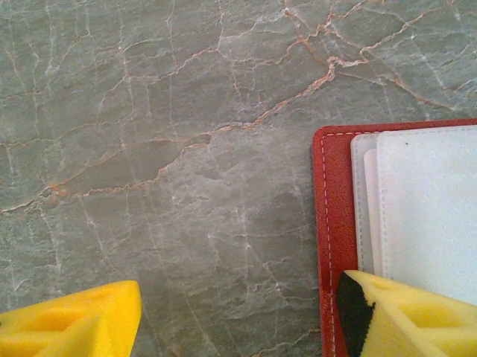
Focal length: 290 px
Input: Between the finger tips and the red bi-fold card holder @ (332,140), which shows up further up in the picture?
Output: the red bi-fold card holder @ (332,140)
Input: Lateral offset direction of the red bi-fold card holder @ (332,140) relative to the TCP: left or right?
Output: right
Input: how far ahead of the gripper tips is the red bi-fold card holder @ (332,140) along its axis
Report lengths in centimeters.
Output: 3.1 cm
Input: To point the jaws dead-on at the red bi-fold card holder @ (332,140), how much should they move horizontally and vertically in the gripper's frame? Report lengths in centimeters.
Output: right: 3.3 cm and up: 3.9 cm
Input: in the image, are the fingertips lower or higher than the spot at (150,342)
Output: higher
